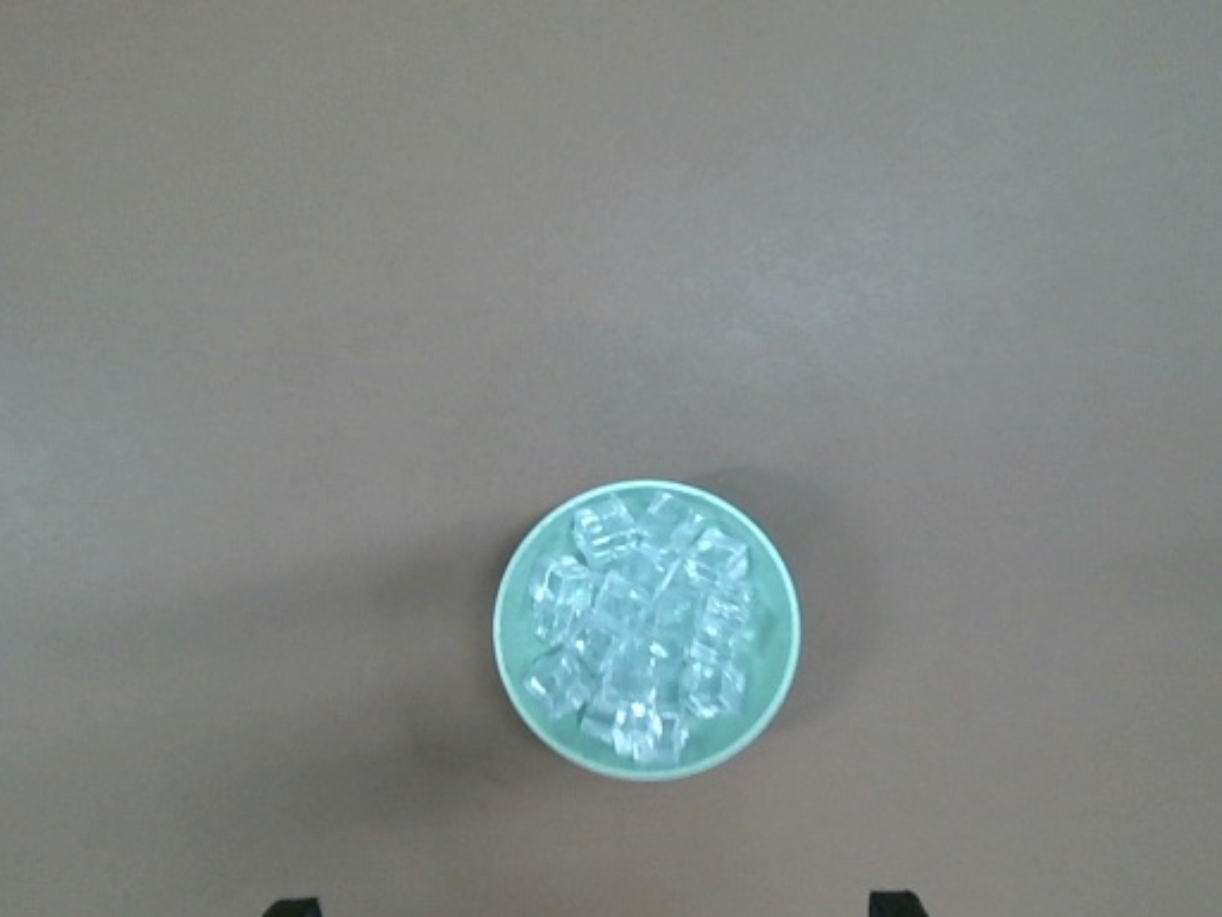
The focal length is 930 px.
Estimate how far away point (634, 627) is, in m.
0.41
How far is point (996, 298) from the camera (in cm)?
42.4
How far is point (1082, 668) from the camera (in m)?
0.46
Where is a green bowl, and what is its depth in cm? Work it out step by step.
Position in the image: (725, 737)
Endpoints: (494, 629), (799, 629)
Size in pixels = 799 - 494 = 305 px
True size ≈ 13.2 cm
Distance = focal length * true size / size in pixels = 930 * 13.2 / 305 = 40.2 cm
